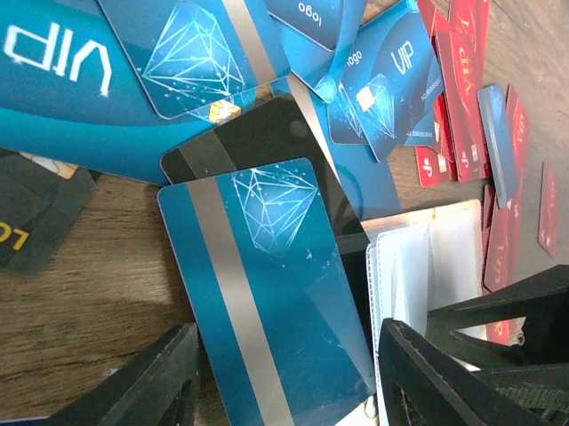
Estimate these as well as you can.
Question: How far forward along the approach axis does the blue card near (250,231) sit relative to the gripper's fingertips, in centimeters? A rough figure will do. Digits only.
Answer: 2

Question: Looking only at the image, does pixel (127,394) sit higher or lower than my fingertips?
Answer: lower

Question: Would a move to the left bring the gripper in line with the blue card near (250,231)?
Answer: yep

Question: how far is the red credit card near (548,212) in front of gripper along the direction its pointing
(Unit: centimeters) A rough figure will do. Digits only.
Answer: 24

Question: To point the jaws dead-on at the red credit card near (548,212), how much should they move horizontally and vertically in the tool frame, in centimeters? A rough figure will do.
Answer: right by 26, down by 7

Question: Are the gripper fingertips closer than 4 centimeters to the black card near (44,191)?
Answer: nope

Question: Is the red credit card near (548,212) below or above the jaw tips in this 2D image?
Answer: above

